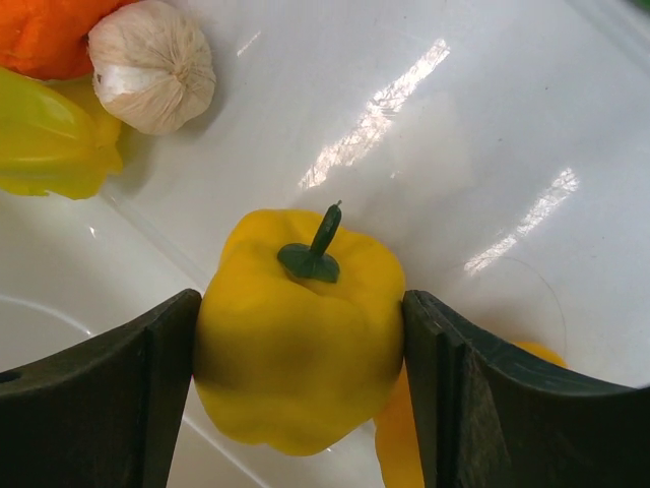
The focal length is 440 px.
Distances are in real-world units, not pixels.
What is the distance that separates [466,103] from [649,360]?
13.5 cm

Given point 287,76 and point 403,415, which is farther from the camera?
point 287,76

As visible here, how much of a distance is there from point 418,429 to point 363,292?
43mm

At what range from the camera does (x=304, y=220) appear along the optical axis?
14.9 centimetres

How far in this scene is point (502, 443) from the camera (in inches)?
2.82

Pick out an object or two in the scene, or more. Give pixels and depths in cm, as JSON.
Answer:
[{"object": "garlic", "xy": [151, 63], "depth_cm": 16.3}, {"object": "orange fruit", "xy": [17, 31], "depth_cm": 14.8}, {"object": "yellow pepper", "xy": [297, 357], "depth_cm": 12.0}, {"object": "yellow star-shaped fruit", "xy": [17, 127], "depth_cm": 16.5}]

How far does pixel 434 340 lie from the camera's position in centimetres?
10.9

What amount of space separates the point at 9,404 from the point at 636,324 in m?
0.216

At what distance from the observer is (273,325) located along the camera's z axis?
4.60 inches

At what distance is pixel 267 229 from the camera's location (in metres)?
0.141

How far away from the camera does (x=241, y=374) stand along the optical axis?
0.394 feet

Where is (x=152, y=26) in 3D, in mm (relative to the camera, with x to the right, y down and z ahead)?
(-63, -80, 162)

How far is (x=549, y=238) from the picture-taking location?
184 mm

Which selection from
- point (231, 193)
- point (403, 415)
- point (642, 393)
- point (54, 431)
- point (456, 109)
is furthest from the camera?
point (231, 193)

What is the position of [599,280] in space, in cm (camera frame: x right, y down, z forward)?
(11.6, 1.5, 18.3)

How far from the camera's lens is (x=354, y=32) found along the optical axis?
0.181 meters

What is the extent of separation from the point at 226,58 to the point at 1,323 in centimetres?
14.4

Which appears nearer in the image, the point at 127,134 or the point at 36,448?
the point at 36,448
